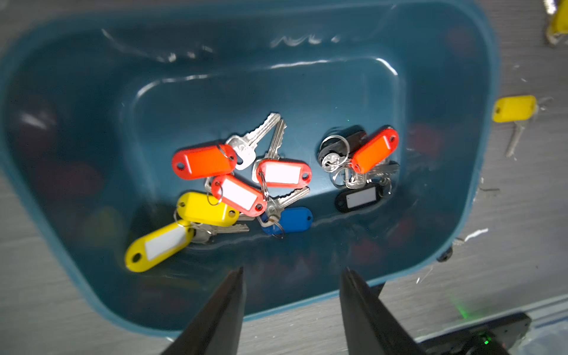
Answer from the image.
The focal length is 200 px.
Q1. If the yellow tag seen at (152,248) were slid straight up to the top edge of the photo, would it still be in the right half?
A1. No

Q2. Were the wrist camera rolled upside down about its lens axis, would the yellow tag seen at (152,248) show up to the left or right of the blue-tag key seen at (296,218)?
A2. Right

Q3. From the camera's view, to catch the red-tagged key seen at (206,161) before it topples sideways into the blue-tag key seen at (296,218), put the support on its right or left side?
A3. Right

